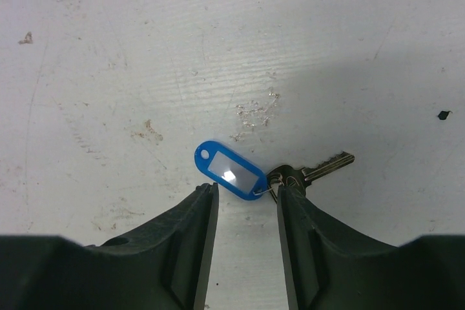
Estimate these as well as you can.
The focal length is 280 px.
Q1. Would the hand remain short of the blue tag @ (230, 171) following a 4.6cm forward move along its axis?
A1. No.

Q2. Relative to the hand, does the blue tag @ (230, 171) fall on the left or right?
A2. Left, as far as I can tell.

